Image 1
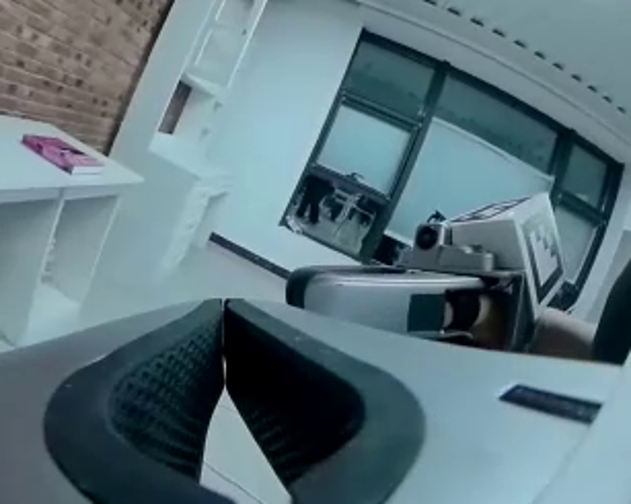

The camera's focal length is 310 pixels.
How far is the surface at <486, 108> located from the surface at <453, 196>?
1.11 m.
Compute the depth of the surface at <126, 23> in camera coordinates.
1.17 m.
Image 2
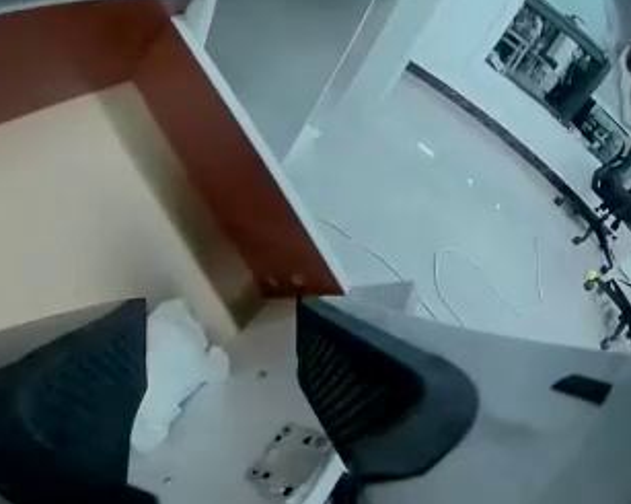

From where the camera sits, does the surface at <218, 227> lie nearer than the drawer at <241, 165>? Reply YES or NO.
NO.
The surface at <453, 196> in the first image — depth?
3.51 m.
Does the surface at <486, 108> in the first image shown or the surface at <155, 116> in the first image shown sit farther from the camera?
The surface at <486, 108> in the first image shown.
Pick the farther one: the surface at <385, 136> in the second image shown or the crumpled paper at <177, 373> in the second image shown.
The surface at <385, 136> in the second image shown.
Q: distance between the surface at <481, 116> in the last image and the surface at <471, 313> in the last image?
2.14 m.
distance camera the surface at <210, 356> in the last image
0.26 m.
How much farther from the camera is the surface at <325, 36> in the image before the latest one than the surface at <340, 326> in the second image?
2.61 m.
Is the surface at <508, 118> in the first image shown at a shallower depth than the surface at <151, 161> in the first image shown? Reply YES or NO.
NO.
